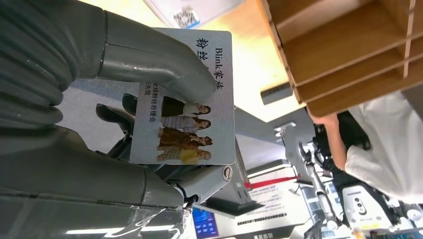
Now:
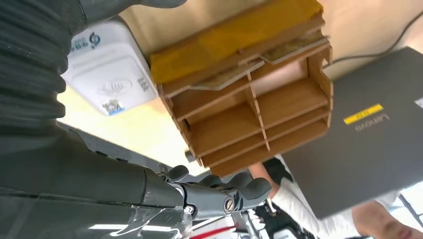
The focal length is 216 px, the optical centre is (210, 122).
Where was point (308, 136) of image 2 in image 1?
out of view
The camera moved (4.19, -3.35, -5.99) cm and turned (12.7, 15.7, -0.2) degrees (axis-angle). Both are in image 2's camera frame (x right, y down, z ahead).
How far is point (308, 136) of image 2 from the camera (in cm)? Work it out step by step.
In image 1: out of view, so can't triangulate
Depth ≈ 32.4 cm
